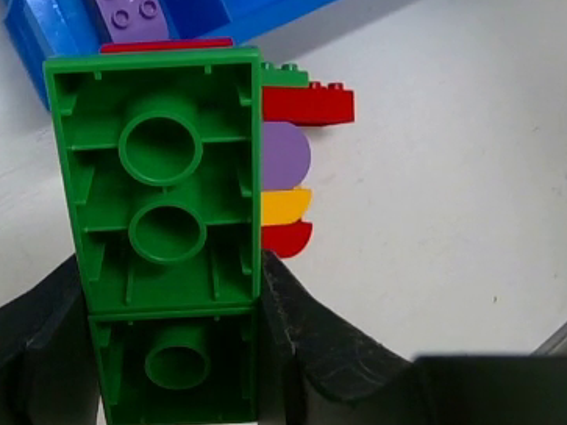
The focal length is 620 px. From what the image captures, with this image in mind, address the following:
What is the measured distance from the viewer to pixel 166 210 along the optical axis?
12.2 centimetres

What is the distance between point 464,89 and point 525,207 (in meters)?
0.109

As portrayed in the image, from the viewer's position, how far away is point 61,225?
0.311 metres

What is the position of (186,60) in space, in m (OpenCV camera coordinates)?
(-0.016, -0.025, 0.098)

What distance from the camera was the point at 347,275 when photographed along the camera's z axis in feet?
1.354

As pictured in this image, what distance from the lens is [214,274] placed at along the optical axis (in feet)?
0.401

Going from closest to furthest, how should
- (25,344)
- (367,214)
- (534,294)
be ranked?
(25,344) < (367,214) < (534,294)

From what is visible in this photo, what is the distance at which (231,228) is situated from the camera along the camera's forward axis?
0.127 metres

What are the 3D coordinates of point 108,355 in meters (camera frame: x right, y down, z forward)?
(-0.037, 0.030, 0.125)

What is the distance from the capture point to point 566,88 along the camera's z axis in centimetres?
52.4

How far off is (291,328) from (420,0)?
0.394 meters

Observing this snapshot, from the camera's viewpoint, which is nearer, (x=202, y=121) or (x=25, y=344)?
(x=25, y=344)

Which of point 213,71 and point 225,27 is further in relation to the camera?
point 225,27

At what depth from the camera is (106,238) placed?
0.122 m

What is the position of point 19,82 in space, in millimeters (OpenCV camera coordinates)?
(-134, -67, 296)

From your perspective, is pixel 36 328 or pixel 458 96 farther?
pixel 458 96

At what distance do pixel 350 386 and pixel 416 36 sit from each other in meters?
0.403

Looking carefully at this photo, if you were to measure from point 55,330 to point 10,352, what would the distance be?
0.012 metres

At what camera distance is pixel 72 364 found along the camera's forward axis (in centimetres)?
10.2

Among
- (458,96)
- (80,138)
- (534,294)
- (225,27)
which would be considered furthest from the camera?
(534,294)

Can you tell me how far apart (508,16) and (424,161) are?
141mm

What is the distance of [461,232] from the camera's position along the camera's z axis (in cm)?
46.7

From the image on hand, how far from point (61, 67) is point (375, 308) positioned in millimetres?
357
